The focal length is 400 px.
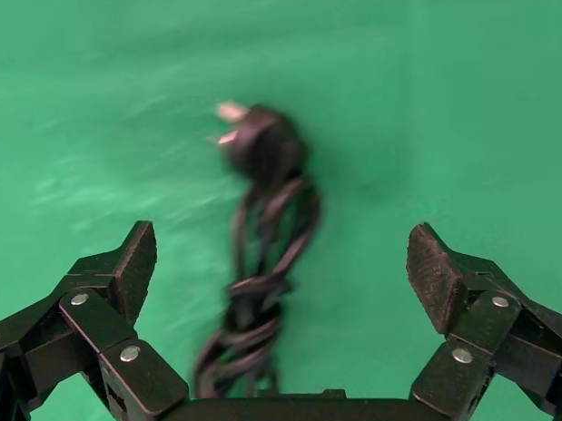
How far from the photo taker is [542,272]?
256 mm

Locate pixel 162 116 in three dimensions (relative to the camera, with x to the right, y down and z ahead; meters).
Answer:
(-0.074, -0.058, 0.240)

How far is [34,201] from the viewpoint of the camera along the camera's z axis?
25.2 centimetres

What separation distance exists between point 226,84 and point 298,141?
55 mm

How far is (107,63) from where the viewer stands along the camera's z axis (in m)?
0.234

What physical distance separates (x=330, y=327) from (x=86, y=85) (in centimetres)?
22.0

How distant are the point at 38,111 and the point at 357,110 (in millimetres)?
198

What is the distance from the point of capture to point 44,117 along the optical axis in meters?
0.241

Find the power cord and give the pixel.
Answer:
(262, 264)

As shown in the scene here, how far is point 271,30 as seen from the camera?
230 millimetres

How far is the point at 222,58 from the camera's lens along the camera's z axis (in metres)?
0.234

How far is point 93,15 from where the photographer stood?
9.02 inches

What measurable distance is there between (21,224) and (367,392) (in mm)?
263

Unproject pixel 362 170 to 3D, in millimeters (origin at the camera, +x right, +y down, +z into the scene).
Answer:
(49, -25, 245)

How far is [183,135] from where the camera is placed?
0.243 m
